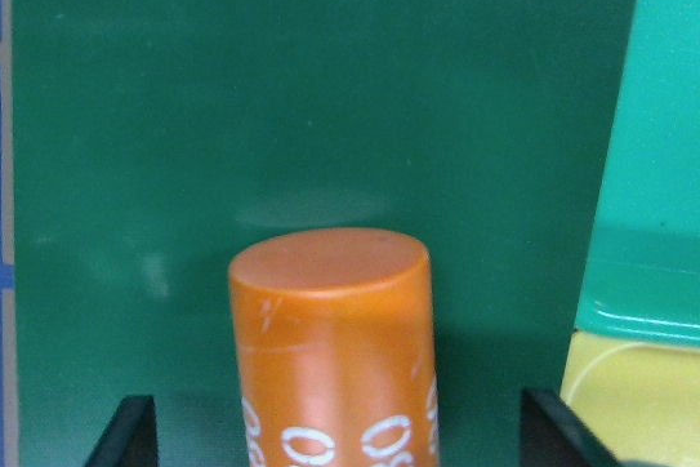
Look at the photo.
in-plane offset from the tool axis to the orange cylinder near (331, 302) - 0.00 metres to the left, then 0.04 metres up
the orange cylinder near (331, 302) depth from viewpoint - 0.12 metres
